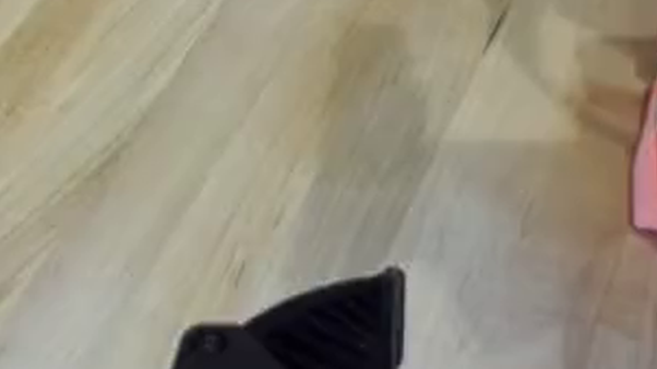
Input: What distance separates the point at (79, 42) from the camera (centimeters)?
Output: about 43 cm
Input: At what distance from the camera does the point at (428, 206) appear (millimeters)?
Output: about 352 mm
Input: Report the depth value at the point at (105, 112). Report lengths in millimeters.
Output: about 400 mm
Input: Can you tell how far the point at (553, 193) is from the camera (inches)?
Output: about 14 in
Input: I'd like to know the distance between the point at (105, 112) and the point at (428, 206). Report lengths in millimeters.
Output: about 165 mm
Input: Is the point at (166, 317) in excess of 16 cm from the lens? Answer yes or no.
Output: yes
